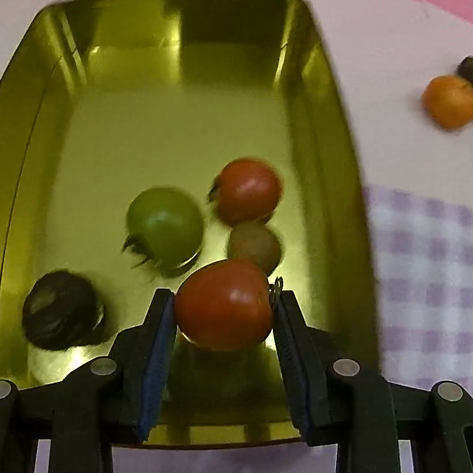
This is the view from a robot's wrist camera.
Tapping the dark fruit near 62,309 on its right side as the camera sees it: will that move the dark fruit near 62,309 away from the green fruit near 164,223?

Yes.

If x increases rightward in the image, is the image x of the green fruit near 164,223 minus the image x of the dark fruit near 62,309 positive or negative?

Positive.

